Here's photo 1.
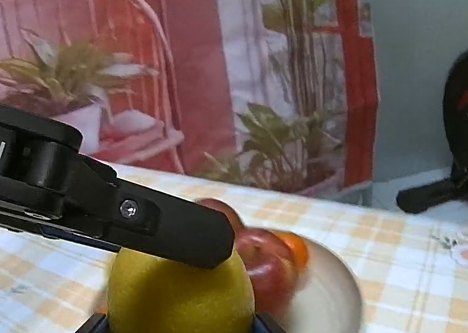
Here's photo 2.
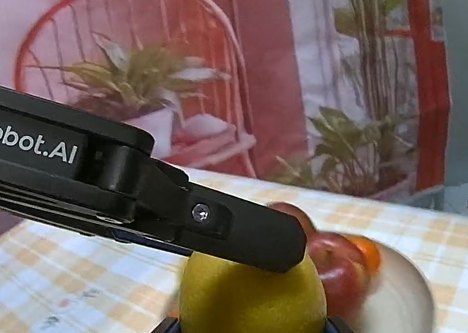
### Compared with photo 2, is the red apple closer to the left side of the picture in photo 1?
Yes.

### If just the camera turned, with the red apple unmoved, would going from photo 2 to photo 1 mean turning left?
No.

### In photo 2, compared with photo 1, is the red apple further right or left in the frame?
Right.

